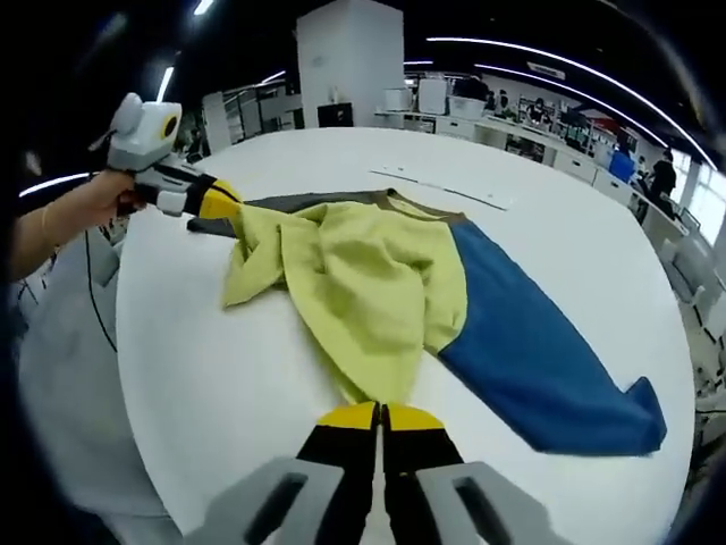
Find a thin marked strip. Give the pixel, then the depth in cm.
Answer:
(444, 189), 39.9 cm

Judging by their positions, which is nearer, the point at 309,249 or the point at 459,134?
the point at 309,249

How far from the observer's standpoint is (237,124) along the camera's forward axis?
4.077 metres

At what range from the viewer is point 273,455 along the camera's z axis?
12.3 cm

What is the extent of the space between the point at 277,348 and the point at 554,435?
0.760 ft

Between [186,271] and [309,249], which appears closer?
[309,249]

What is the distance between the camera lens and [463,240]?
10.74 inches

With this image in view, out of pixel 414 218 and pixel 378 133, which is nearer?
pixel 414 218

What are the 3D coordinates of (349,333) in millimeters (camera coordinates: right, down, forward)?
(-18, 29, 164)

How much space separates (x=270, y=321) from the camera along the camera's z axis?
7.97 inches

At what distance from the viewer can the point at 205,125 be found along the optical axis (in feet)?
11.569

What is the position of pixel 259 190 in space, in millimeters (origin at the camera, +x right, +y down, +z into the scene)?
(-256, -223, 449)

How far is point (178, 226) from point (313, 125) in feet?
9.338

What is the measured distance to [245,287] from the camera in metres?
0.212

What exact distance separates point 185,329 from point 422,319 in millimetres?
242

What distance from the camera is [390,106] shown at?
195.2cm

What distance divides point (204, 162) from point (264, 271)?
138.7cm

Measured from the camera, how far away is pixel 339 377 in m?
0.154
